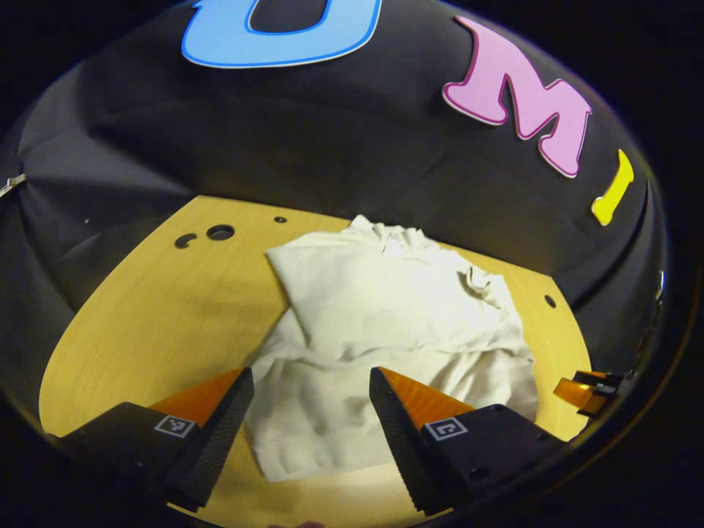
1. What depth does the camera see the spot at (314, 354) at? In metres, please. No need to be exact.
It's about 0.25 metres away.
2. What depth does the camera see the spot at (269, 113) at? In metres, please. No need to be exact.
It's about 0.28 metres away.
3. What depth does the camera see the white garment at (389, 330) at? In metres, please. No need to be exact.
It's about 0.31 metres away.
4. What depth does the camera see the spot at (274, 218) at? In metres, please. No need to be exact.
It's about 0.44 metres away.
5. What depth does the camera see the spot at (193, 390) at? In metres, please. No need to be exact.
It's about 0.08 metres away.
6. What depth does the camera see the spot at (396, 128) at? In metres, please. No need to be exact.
It's about 0.30 metres away.
